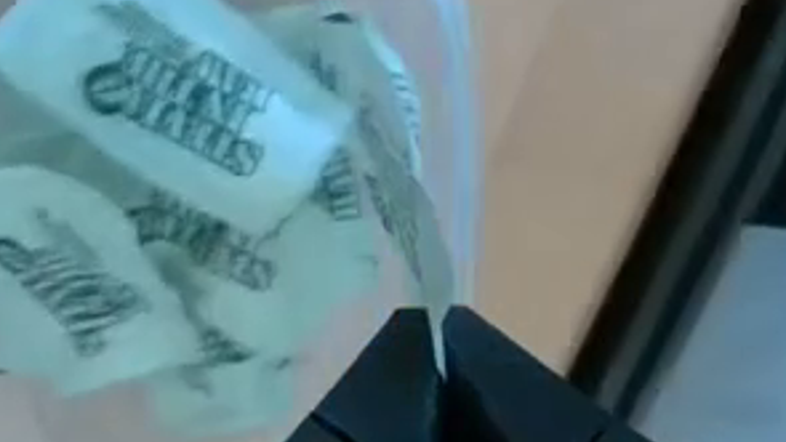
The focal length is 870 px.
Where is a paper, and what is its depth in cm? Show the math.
Location: (115, 43)
Edge pixels: (111, 156), (233, 12)
Span in the image = √((233 − 111)² + (156 − 12)²) = 189 px
Real span ≈ 3.4 cm
Distance = focal length × real span / span in the image = 870 × 3.4 / 189 = 15.7 cm
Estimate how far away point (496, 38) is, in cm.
19.4
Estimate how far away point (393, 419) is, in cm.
7.4
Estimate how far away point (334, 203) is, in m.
0.17
